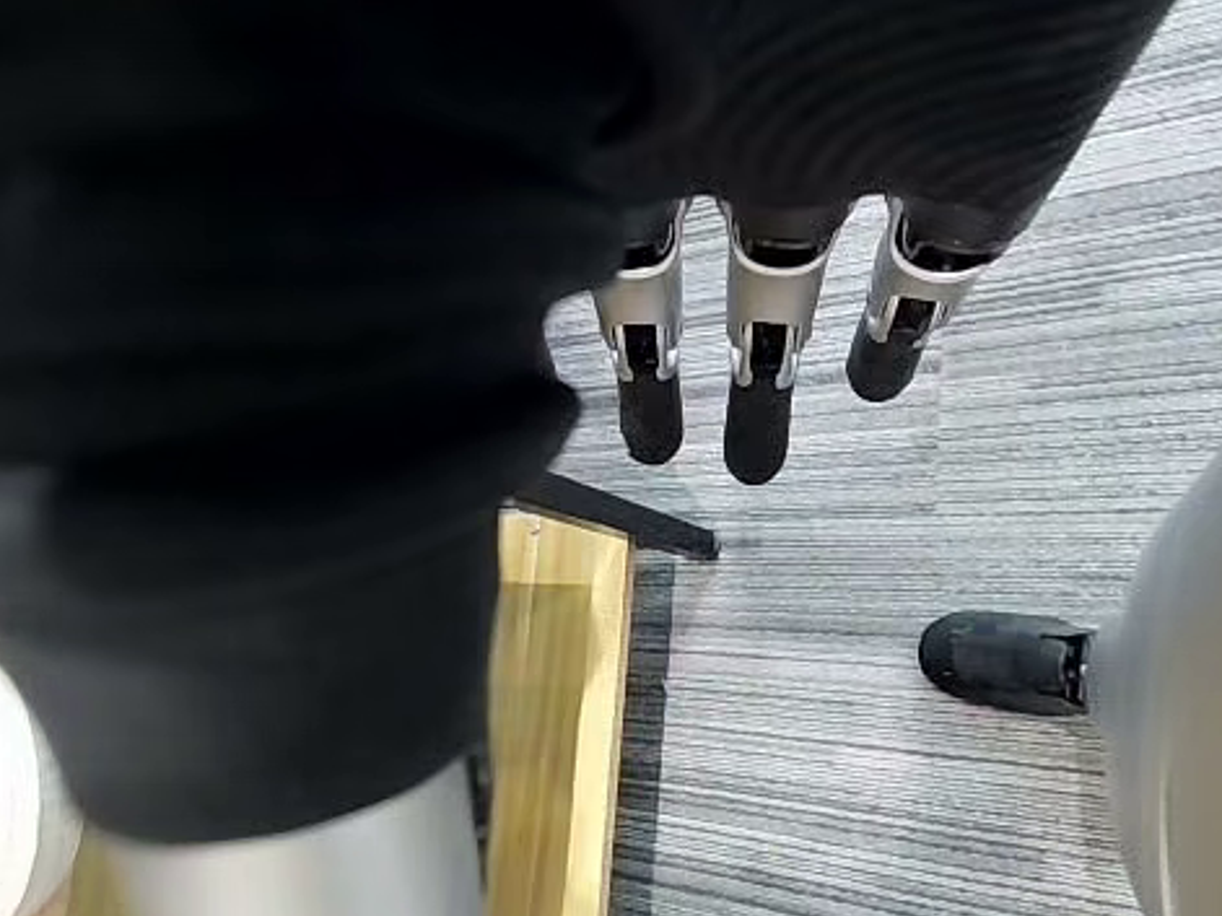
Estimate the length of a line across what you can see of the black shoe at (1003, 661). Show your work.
Real span ≈ 6.2 cm
Endpoints: (997, 706), (1010, 614)
Span in the image = √((1010 - 997)² + (706 - 614)²) = 93 px
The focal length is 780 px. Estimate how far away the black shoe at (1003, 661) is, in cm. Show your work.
Depth = focal length · real span / span in the image = 780 · 6.2 / 93 = 52.0 cm
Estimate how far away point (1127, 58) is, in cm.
6.5
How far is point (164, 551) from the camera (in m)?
0.04
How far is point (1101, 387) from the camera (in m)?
0.54
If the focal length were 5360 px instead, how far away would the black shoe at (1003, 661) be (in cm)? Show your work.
Depth = focal length · real span / span in the image = 5360 · 6.2 / 93 = 357.3 cm
